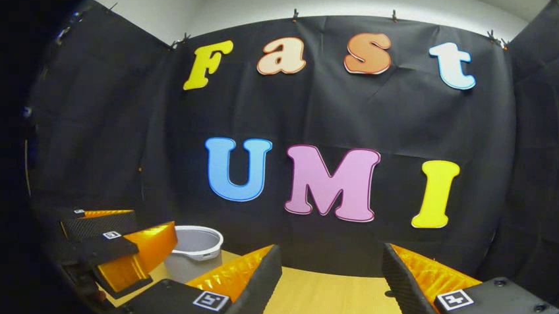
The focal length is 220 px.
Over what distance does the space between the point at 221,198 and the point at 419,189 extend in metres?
0.819

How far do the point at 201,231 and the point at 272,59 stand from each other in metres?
0.815

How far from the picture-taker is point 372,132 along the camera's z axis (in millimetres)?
685

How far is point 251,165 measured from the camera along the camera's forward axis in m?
0.867

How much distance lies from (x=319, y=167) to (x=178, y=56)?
122.4 centimetres

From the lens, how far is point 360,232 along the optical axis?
692 mm

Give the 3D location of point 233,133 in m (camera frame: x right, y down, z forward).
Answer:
(-0.207, -0.116, 0.912)

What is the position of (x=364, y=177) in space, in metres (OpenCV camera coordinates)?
(0.292, 0.082, 0.688)

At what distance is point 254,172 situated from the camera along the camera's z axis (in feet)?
2.821

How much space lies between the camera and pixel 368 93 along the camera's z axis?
27.33 inches

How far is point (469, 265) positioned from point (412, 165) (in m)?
0.593

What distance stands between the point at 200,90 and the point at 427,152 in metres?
1.097

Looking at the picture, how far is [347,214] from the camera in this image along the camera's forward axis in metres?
0.709

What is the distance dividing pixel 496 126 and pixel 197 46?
1.606 metres

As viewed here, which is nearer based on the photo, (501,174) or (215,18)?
(501,174)

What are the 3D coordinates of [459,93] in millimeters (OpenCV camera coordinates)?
(660, -285, 550)

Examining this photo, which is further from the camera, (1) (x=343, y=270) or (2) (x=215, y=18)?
(2) (x=215, y=18)

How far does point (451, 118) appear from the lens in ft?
1.860

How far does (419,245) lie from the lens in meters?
0.599

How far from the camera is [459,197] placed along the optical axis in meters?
0.547

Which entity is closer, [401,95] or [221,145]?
[401,95]
